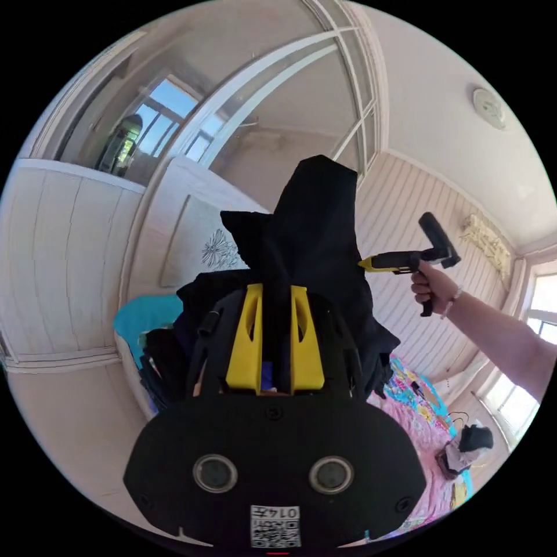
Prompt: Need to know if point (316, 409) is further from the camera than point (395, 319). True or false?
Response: false

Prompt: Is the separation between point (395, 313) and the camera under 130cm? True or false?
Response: false

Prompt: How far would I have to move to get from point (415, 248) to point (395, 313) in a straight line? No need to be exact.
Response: 98cm

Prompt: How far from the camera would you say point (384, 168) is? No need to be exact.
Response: 197cm

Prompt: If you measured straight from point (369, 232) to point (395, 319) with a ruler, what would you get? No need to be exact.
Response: 128cm

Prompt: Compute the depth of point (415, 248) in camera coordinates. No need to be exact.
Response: 183cm

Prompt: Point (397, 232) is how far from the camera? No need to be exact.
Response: 195cm

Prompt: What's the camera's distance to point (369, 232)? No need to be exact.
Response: 212cm

